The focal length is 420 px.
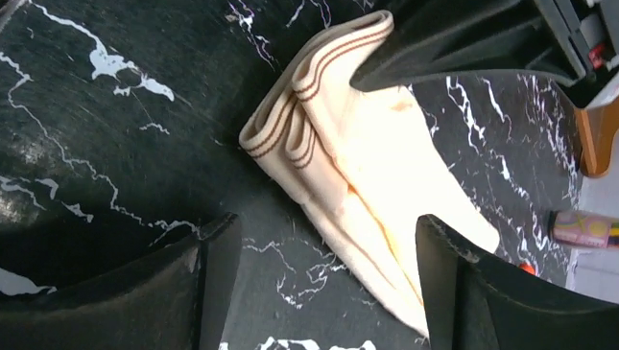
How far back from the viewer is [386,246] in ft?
0.683

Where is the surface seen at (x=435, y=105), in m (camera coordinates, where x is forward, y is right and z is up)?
(0.267, 0.083, 0.046)

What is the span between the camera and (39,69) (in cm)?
11.4

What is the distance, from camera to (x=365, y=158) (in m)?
0.184

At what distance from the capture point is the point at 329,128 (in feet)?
0.518

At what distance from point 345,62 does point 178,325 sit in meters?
0.113

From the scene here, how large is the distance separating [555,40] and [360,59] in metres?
0.083

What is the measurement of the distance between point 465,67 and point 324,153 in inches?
3.17

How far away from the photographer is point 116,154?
12.9 centimetres

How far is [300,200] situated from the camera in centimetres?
16.9

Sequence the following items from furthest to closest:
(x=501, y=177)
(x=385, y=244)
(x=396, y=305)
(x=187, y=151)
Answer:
(x=501, y=177)
(x=396, y=305)
(x=385, y=244)
(x=187, y=151)

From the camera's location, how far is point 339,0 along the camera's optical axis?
0.194 meters

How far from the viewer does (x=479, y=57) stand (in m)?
0.181

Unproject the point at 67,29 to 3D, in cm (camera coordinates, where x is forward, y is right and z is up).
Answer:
(11.7, -6.5, 3.9)

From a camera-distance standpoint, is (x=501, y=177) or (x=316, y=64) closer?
(x=316, y=64)

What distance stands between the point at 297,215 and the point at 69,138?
0.092 m

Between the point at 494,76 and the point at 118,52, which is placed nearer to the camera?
the point at 118,52

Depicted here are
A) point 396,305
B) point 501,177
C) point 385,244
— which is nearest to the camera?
point 385,244

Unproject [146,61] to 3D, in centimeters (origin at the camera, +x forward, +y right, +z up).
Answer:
(13.3, -5.0, 3.5)

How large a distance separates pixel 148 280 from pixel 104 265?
0.049 meters

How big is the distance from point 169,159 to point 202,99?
0.079 feet

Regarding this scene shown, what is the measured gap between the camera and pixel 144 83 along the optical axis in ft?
0.436
